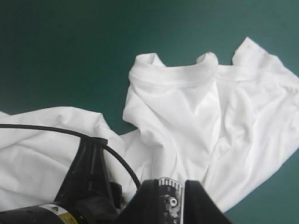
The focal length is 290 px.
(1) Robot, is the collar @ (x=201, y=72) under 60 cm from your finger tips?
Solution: Yes
